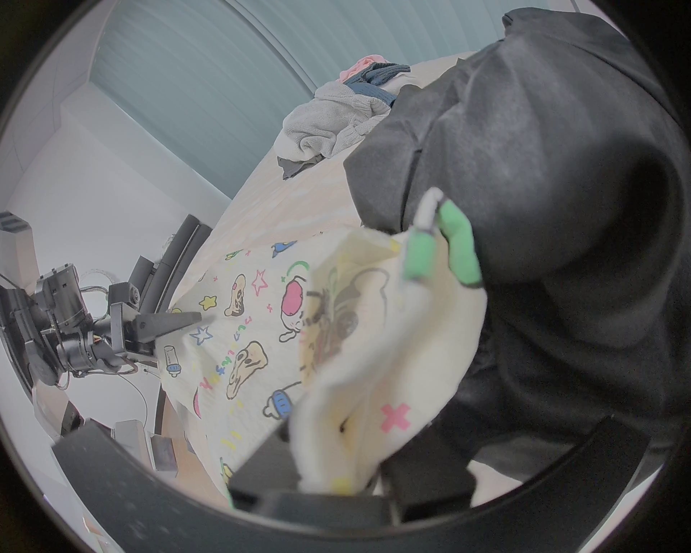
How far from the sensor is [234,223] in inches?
19.40

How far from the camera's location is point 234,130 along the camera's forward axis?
4.028ft

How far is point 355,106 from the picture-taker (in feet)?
0.834

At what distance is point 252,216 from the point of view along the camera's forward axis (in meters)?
0.390

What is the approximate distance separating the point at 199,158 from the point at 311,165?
207.4 centimetres

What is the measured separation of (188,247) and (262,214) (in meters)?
1.941

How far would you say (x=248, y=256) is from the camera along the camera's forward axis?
0.595ft

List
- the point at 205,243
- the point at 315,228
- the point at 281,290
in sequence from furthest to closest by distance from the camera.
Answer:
1. the point at 205,243
2. the point at 315,228
3. the point at 281,290

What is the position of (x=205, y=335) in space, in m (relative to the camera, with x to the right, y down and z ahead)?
(-0.150, 0.062, 0.167)

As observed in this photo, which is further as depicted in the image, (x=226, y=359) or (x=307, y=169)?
(x=307, y=169)

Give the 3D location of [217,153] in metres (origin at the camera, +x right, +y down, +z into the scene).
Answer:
(-1.272, -1.225, 1.430)

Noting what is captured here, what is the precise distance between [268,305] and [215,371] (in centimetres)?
10.2

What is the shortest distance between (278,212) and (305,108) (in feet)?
0.751

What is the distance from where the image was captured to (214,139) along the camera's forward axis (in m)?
1.282

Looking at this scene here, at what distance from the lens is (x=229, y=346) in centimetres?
14.9

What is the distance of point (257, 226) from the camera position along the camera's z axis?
34.2 cm

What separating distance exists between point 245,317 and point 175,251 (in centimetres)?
212.1

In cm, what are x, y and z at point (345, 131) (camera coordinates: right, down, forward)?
(0.1, -27.0, 29.4)

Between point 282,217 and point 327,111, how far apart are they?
0.222 m

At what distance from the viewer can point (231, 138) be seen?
4.250 feet

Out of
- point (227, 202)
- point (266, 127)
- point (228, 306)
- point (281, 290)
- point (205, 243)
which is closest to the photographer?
point (281, 290)

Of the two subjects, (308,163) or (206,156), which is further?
(206,156)

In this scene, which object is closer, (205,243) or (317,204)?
(317,204)
